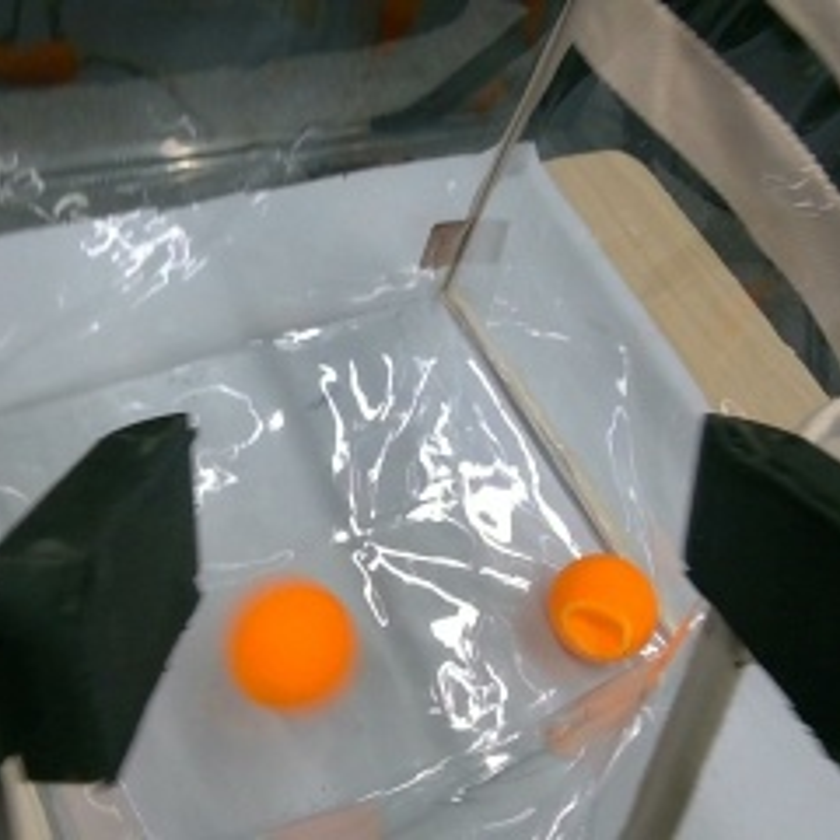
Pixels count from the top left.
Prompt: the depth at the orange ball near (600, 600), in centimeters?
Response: It's 27.2 cm away.

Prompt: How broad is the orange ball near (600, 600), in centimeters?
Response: roughly 3.7 cm

